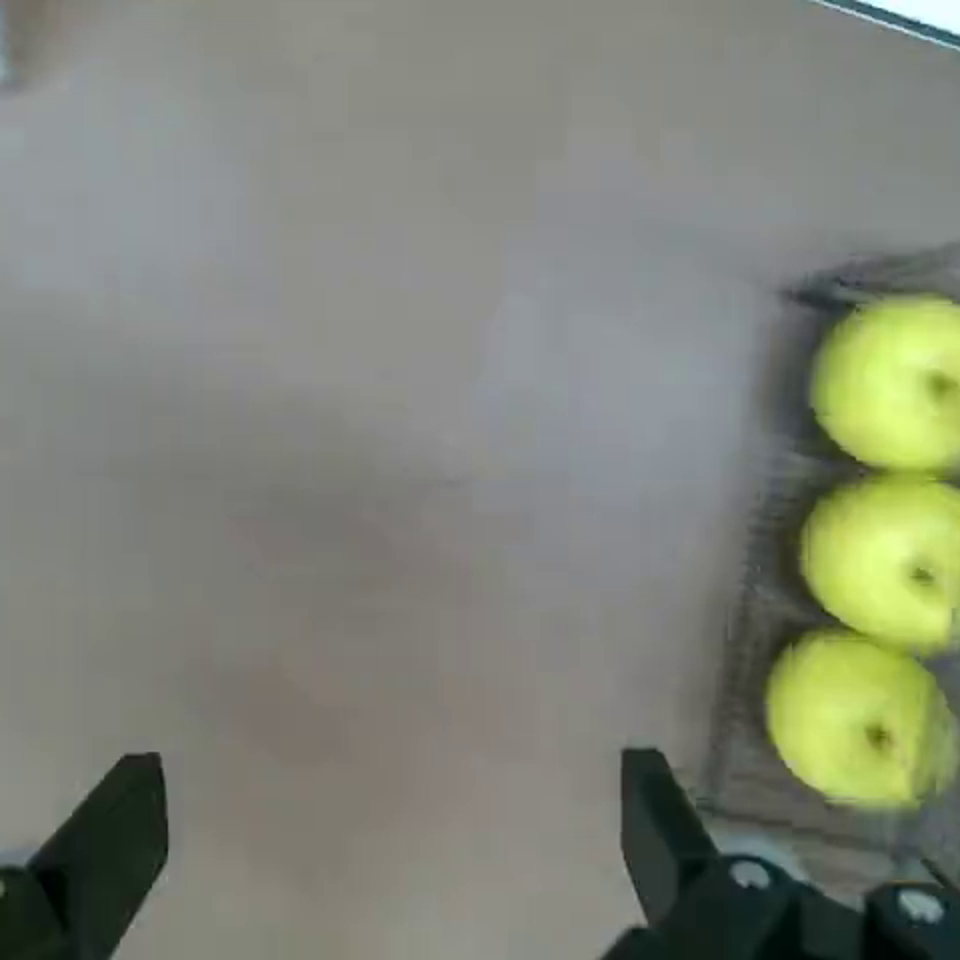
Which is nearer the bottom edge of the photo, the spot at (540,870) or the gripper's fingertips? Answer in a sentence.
The spot at (540,870) is closer to the bottom edge than the gripper's fingertips.
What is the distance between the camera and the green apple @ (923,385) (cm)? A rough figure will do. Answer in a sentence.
It's roughly 46 centimetres from the lens.
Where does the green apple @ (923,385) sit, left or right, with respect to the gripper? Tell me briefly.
Going by the photo, right.
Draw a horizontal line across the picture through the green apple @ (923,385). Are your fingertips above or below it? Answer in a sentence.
The fingertips appear below the green apple @ (923,385) in the picture.
